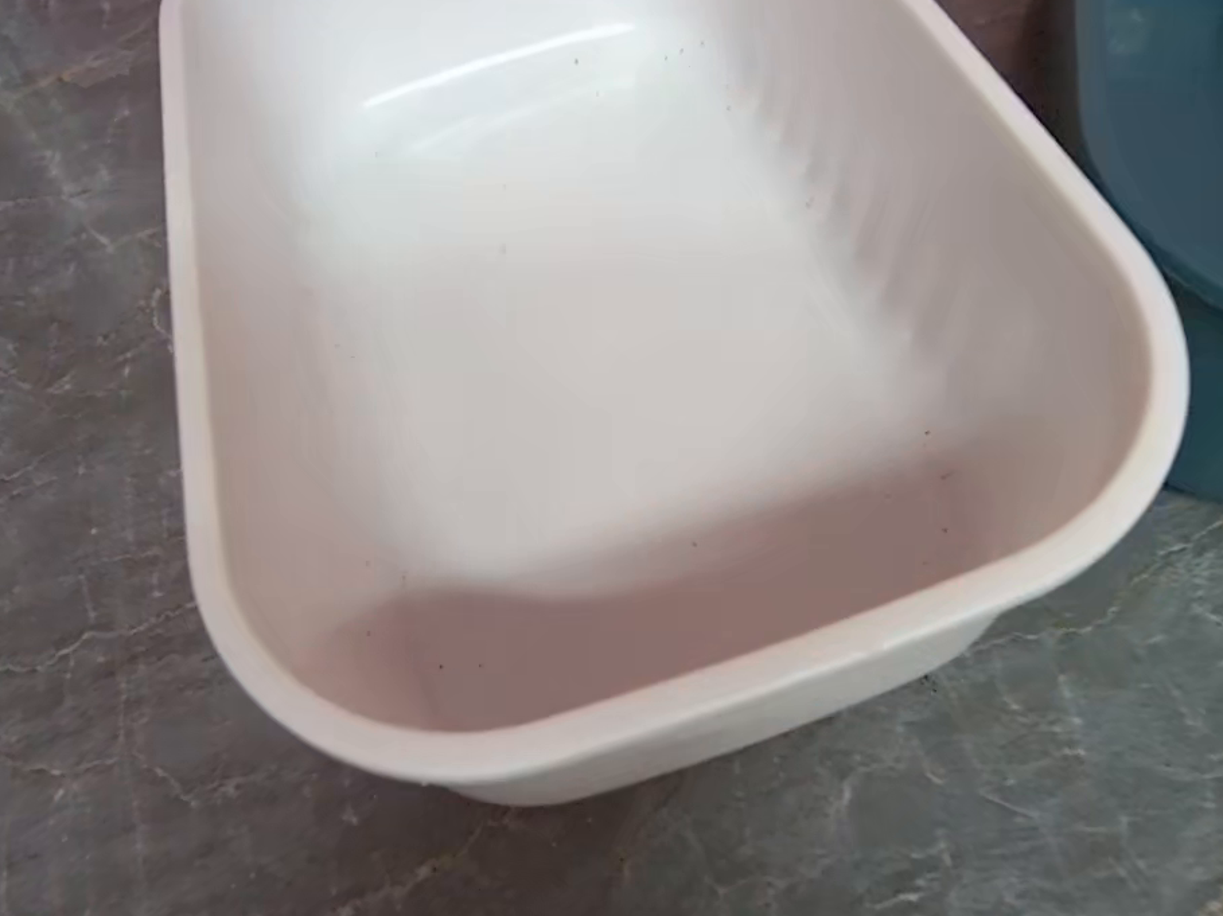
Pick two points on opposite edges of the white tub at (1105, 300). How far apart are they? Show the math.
True size ≈ 16.4 cm
Edges: (178, 425), (1056, 143)
Size in pixels = √((1056 − 178)² + (425 − 143)²) = 922 px
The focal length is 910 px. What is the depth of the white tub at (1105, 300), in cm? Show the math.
Depth = focal length × true size ÷ size in pixels = 910 × 16.4 ÷ 922 = 16.2 cm
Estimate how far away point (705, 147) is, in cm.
26.6
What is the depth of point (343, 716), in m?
0.126
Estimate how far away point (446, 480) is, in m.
0.224
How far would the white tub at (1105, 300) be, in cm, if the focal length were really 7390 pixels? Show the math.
Depth = focal length × true size ÷ size in pixels = 7390 × 16.4 ÷ 922 = 131.4 cm
